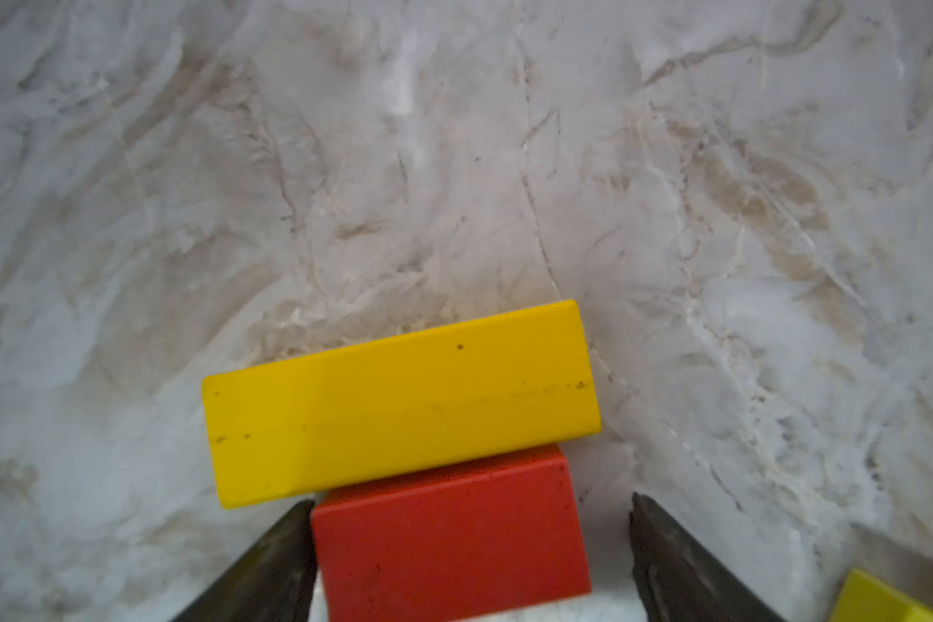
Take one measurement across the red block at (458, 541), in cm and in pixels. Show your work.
Physical size ~ 5.6 cm
Edge pixels: (321, 570), (578, 517)
Size in pixels = sqrt((578 - 321)**2 + (570 - 517)**2) = 262 px
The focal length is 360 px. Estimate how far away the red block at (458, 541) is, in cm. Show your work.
Depth = focal length * physical size / size in pixels = 360 * 5.6 / 262 = 7.7 cm
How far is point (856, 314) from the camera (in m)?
0.096
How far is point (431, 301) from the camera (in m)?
0.098
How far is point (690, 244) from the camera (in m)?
0.098
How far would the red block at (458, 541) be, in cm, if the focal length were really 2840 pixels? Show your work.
Depth = focal length * physical size / size in pixels = 2840 * 5.6 / 262 = 60.7 cm
